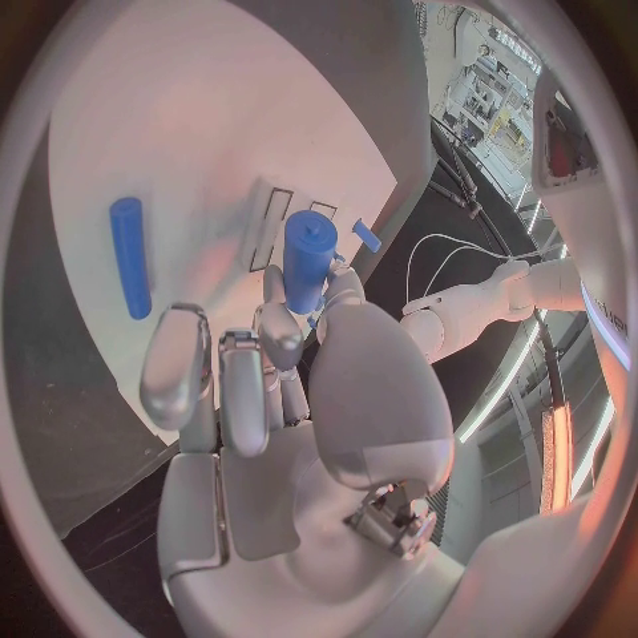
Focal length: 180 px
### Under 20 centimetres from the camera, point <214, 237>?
yes

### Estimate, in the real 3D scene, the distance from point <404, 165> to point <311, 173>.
about 24.7 centimetres

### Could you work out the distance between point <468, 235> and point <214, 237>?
about 80.1 centimetres

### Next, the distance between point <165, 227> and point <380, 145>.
about 22.1 centimetres

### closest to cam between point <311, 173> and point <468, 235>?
point <311, 173>

